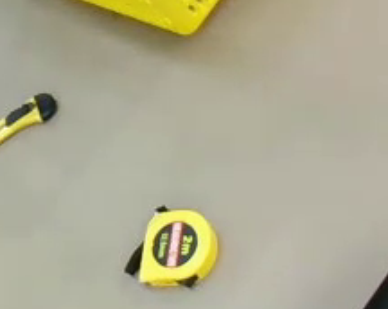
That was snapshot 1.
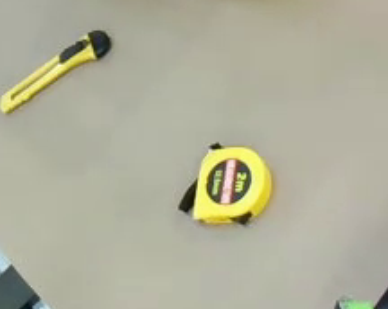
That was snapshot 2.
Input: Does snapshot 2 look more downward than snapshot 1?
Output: yes
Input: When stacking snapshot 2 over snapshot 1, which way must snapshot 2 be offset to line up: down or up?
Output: down
